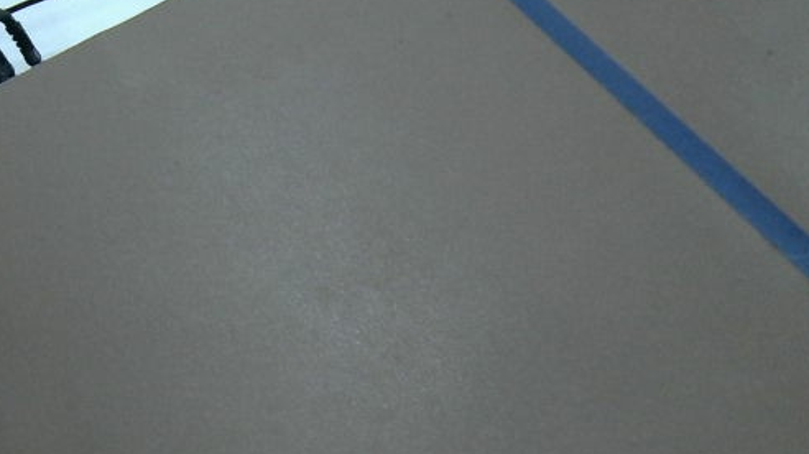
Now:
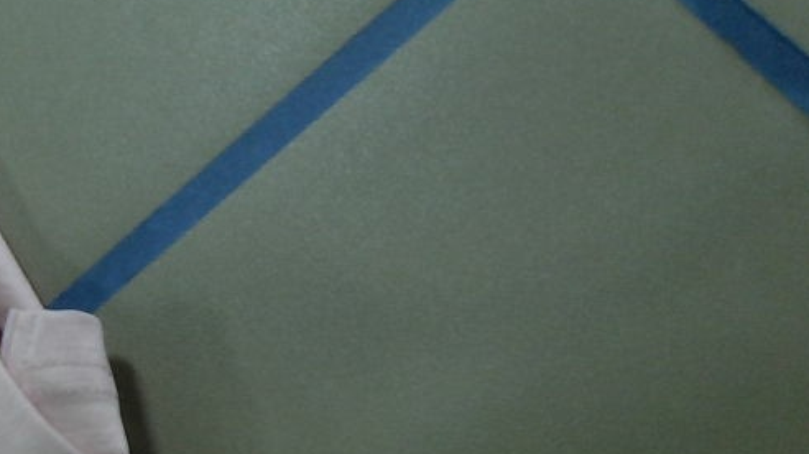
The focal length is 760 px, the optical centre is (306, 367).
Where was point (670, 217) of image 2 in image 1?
out of view
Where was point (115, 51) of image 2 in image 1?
out of view
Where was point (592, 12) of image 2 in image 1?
out of view
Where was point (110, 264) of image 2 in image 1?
out of view
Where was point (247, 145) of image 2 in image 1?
out of view
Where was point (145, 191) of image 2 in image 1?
out of view
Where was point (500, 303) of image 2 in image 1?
out of view
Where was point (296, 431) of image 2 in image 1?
out of view
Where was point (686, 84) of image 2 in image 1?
out of view
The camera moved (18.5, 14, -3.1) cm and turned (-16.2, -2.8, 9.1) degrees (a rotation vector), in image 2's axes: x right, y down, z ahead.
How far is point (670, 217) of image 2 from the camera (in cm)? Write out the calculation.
In image 1: out of view, so can't triangulate
Depth ≈ 16.0 cm
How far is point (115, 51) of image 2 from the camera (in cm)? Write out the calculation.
In image 1: out of view, so can't triangulate
Depth ≈ 19.9 cm
